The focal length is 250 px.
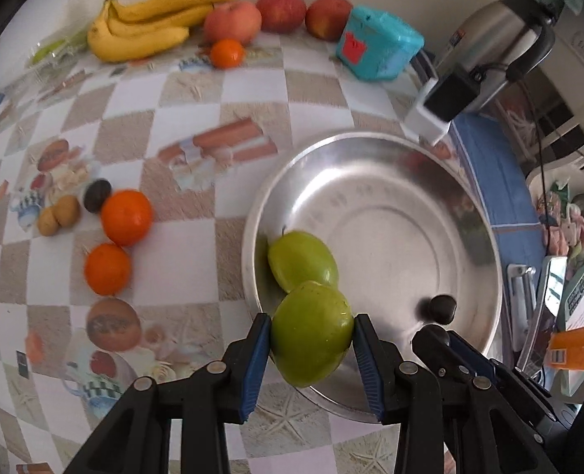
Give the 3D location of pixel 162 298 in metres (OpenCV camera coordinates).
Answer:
(-0.092, 0.042, 0.158)

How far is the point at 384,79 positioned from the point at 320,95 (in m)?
0.11

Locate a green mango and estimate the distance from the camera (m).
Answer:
(311,331), 0.099 m

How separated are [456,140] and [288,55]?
0.25 metres

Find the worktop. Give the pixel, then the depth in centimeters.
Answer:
(181, 136), 19.7 centimeters

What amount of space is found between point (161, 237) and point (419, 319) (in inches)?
8.52

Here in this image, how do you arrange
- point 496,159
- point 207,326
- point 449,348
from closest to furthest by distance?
point 449,348 < point 207,326 < point 496,159

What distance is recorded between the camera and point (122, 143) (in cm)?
18.5

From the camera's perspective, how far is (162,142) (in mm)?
192

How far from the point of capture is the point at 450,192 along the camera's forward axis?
211 millimetres

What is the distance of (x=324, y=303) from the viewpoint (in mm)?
104

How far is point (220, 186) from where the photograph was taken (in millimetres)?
190

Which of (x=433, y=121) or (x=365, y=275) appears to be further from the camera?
(x=433, y=121)

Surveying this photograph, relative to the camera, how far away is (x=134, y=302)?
0.15 meters

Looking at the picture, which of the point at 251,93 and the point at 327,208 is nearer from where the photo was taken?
the point at 327,208

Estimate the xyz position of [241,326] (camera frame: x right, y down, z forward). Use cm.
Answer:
(-3.5, 6.0, 16.3)

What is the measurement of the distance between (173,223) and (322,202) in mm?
117

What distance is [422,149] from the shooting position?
0.20 metres

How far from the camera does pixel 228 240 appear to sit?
0.18m
